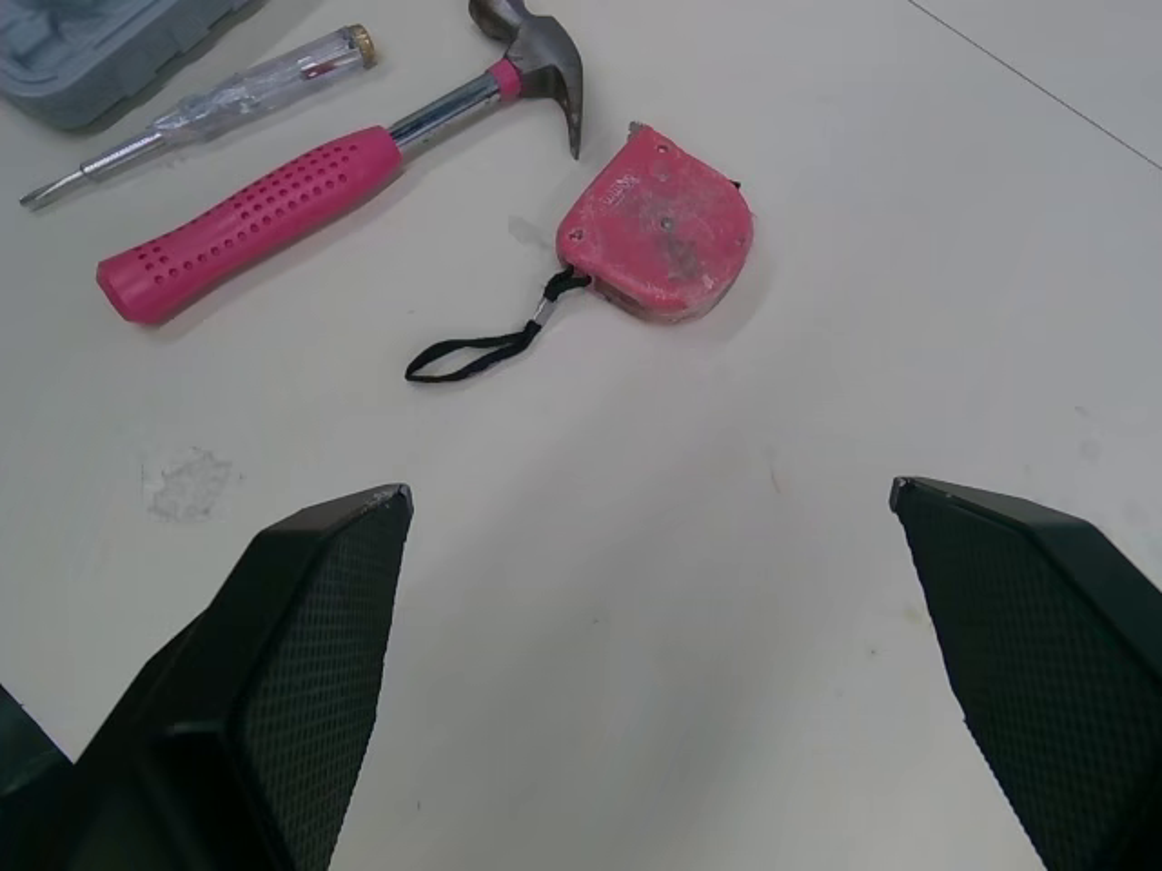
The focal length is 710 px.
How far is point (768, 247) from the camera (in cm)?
26.0
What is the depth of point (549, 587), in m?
0.22
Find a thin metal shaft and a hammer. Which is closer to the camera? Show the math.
Thin metal shaft: pixel (465, 100), depth ≈ 25.7 cm
Hammer: pixel (155, 280), depth ≈ 22.6 cm
Comparison: 22.6 < 25.7
Closer: hammer
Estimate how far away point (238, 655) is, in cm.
6.0
